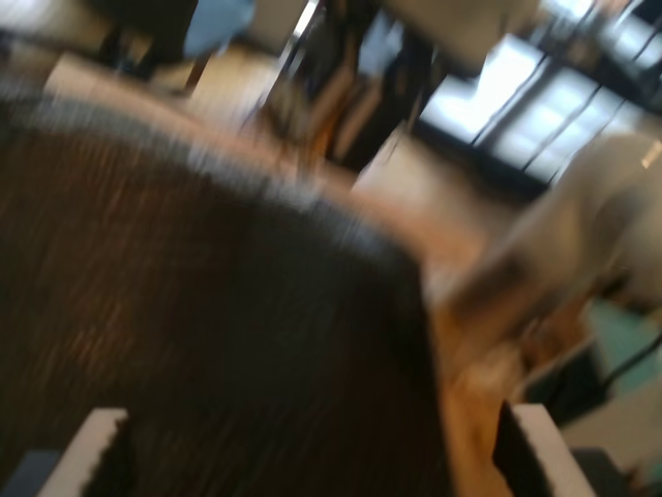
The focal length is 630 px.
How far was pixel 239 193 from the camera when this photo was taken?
0.619 m

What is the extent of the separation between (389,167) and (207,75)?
0.730 m

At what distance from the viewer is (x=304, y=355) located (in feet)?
1.733

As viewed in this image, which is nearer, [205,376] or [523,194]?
[205,376]

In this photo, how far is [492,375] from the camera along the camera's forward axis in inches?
28.15

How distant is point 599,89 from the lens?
8.392 feet

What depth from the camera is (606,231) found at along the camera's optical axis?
0.577 metres

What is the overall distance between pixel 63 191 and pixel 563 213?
0.447 metres

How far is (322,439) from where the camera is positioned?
48.6 cm

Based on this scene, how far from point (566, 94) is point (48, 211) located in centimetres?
251.1

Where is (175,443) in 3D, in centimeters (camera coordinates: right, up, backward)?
(-10.5, -12.7, -42.5)

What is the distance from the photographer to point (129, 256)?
50.4cm

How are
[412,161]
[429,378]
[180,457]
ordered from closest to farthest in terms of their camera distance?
[180,457]
[429,378]
[412,161]

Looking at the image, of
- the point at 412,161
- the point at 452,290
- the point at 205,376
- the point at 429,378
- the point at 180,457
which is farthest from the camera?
the point at 412,161

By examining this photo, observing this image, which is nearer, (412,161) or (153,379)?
(153,379)

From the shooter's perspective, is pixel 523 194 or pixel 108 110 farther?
pixel 523 194

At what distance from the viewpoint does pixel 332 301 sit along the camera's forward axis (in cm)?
58.6

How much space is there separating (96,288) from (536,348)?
0.496 m

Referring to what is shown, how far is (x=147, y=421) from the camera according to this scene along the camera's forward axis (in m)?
0.425

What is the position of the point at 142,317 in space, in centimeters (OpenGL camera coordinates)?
(-14.2, -4.8, -47.4)

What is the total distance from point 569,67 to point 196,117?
7.201 feet

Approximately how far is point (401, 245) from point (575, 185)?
189 millimetres

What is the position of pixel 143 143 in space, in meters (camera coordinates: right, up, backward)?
(-0.175, 0.102, -0.589)
